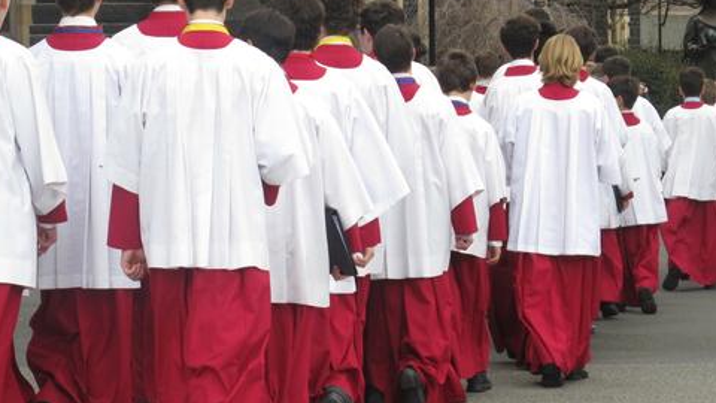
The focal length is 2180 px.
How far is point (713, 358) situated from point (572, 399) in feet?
6.87

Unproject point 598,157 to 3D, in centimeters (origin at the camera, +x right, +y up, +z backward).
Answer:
(133, 24, -1203)

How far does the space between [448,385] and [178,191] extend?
2.93 m

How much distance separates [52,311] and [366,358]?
1.95 m

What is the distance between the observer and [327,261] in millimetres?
8814

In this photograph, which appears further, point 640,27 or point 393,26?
point 640,27

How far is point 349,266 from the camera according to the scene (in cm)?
871

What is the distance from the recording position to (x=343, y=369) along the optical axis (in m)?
9.45

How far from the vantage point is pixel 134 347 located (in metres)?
9.62

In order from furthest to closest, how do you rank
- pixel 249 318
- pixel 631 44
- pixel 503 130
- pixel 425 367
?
pixel 631 44
pixel 503 130
pixel 425 367
pixel 249 318

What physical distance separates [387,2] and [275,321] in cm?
270

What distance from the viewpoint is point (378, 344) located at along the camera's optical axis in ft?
34.3

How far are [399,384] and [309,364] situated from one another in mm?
1247

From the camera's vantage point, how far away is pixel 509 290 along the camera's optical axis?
43.6ft

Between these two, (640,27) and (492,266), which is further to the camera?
(640,27)

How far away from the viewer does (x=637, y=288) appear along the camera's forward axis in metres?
16.5

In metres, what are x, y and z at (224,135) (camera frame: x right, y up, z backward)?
(-0.49, 0.24, -7.95)

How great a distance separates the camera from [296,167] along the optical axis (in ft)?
26.2

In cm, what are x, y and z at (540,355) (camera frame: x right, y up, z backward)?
(100, -85, -1195)

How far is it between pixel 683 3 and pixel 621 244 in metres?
13.4

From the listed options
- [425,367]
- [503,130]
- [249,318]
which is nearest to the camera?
[249,318]

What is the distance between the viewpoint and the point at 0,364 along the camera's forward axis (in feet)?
27.4

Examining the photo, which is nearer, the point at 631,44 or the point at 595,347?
the point at 595,347
